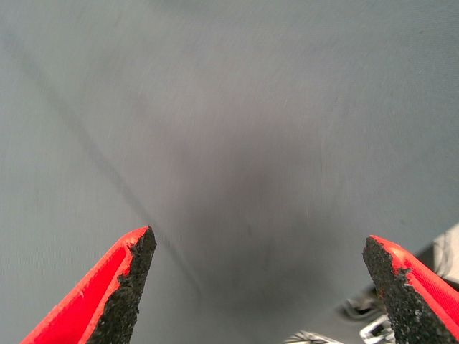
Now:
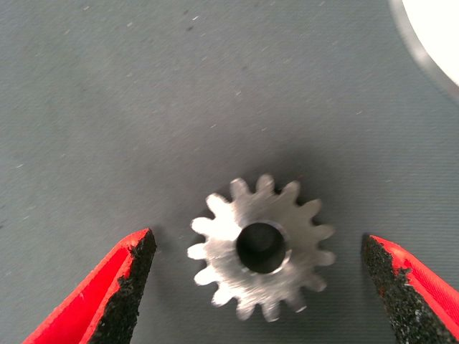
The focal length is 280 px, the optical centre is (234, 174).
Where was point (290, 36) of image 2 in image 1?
out of view
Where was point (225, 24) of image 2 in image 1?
out of view
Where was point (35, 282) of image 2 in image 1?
out of view
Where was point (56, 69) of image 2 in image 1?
out of view
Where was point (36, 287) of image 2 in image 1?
out of view
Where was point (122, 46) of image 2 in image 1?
out of view
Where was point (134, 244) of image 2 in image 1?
on the gripper
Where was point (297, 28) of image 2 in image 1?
out of view
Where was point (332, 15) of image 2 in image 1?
out of view
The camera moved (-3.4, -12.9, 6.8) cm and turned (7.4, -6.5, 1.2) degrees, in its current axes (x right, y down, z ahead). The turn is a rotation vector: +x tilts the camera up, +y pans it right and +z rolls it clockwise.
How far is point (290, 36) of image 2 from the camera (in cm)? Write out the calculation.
Match in image 1: out of view, so can't triangulate
Estimated depth: about 10.6 cm
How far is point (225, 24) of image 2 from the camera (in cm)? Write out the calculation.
Match in image 1: out of view, so can't triangulate
Estimated depth: about 10.6 cm
